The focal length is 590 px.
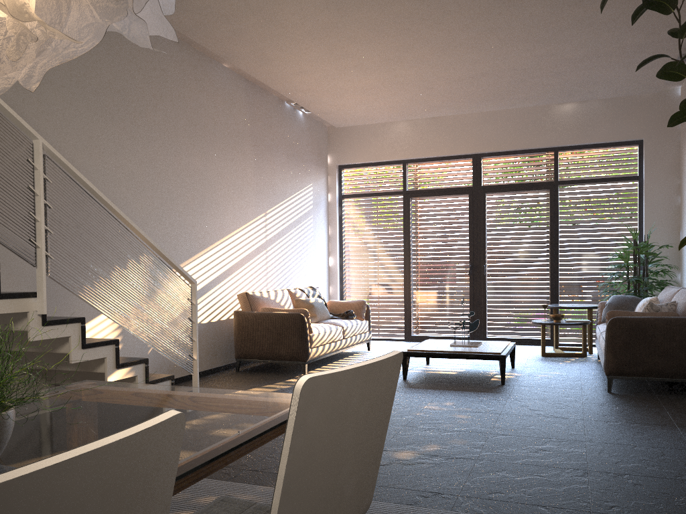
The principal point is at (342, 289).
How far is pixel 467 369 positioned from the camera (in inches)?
265

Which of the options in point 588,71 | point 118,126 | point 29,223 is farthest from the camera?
point 588,71

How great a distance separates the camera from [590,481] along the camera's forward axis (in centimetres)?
310

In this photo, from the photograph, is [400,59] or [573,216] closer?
[400,59]

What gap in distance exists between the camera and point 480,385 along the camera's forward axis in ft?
18.8

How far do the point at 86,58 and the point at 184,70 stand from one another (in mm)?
1386

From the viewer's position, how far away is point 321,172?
957 centimetres

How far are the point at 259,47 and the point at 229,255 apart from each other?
2321 millimetres

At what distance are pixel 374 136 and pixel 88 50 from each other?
27.6 ft

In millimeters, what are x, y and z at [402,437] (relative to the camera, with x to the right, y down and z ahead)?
(397, 991, 3976)

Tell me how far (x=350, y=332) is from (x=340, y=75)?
3148 mm

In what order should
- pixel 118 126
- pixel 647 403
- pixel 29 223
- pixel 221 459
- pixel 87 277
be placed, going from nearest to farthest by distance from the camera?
pixel 221 459, pixel 29 223, pixel 87 277, pixel 647 403, pixel 118 126

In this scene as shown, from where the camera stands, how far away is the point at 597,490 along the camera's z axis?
2973 millimetres

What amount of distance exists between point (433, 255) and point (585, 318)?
243cm

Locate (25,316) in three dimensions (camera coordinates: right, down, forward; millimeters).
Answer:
(-1843, 159, 3447)

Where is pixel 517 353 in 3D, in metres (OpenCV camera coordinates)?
(2.34, 0.86, 7.95)

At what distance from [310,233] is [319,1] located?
4.42 meters

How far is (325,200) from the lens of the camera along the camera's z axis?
32.0 ft

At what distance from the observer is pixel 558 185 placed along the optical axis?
28.4 feet

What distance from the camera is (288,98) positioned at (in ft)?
25.5

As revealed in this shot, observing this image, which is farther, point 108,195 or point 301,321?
point 301,321

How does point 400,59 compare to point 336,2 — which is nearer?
point 336,2

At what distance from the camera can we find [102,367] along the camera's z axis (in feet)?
13.1
